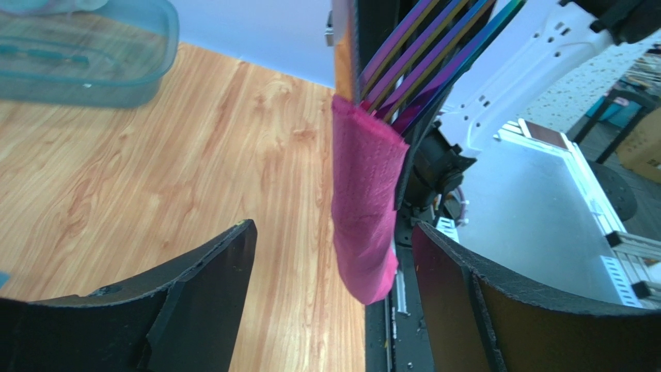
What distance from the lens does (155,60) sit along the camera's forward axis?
579 mm

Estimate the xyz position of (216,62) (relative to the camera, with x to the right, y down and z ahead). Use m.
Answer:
(-0.226, -0.241, 0.635)

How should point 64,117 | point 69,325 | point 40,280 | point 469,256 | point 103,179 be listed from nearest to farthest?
point 69,325, point 469,256, point 40,280, point 103,179, point 64,117

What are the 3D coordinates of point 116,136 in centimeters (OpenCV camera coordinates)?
(-31.0, -7.5, 47.1)

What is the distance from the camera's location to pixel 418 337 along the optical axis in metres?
0.44

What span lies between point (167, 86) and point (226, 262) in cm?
54.5

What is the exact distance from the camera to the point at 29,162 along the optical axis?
41.0 cm

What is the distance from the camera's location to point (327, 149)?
1.955 feet

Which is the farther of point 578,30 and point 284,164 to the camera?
point 284,164

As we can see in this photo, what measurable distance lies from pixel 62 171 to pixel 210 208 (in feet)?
0.60

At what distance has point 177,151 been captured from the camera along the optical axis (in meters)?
0.49

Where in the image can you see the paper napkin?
[364,209]

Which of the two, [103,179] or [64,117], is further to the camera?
[64,117]

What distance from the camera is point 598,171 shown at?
122.3cm

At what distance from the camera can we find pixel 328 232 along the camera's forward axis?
0.49m

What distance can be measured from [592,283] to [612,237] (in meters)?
0.16

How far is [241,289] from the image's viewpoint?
131 millimetres

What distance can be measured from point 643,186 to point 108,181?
11.479 ft
